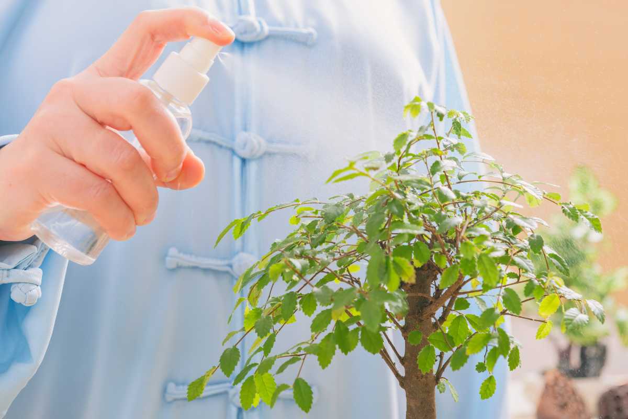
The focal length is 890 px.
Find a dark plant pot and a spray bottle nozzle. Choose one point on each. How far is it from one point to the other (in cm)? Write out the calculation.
Dark plant pot: pixel (586, 361), depth ≈ 83.0 cm
Spray bottle nozzle: pixel (187, 69), depth ≈ 49.1 cm
Difference across the image ≈ 39.3 cm
Depth difference = 83.0 - 49.1 = 33.9 cm
Total distance = √(difference across the image² + depth difference²) = √(39.3² + 33.9²) = 51.9 cm
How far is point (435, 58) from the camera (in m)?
0.784
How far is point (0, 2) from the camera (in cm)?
65.4
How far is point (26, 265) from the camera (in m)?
0.574
